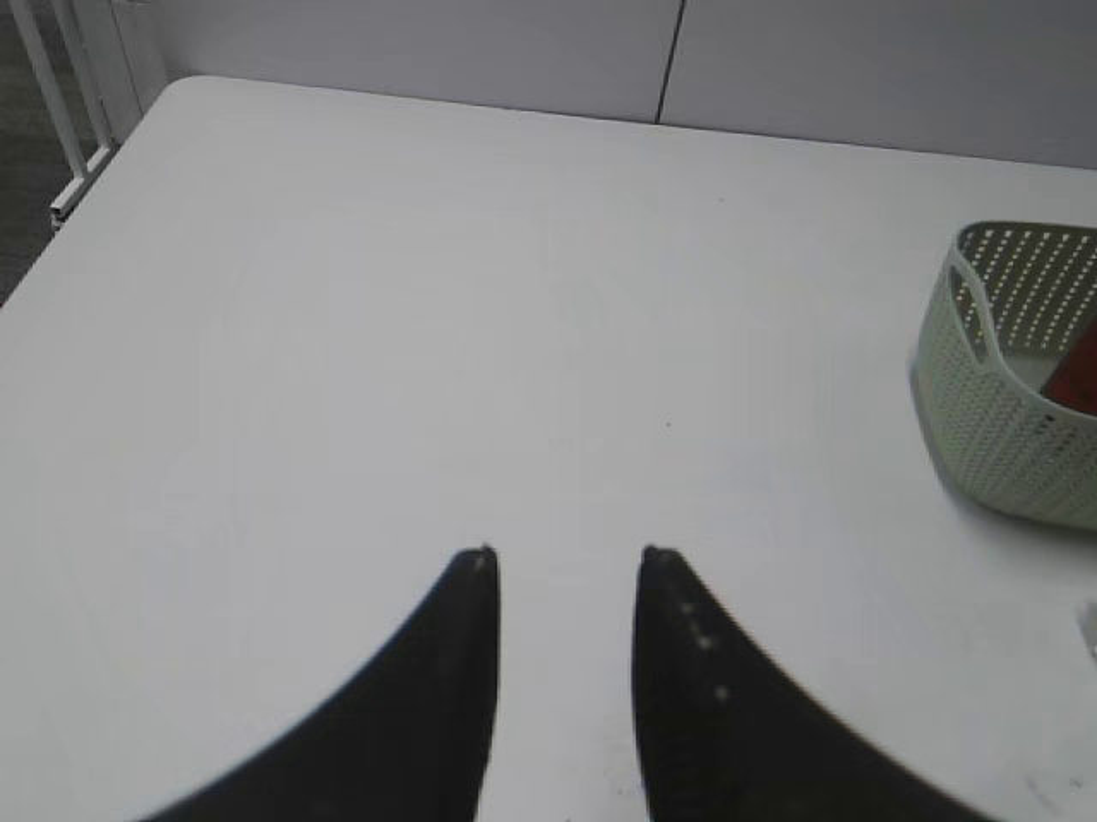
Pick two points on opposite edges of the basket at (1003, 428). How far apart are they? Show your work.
True size ≈ 15.1 cm
Opposite edges: (1003, 221), (1003, 512)
Size in pixels = 512 - 221 = 291 px
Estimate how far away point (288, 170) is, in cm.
58.4
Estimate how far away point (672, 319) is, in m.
0.495
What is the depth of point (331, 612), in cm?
35.9
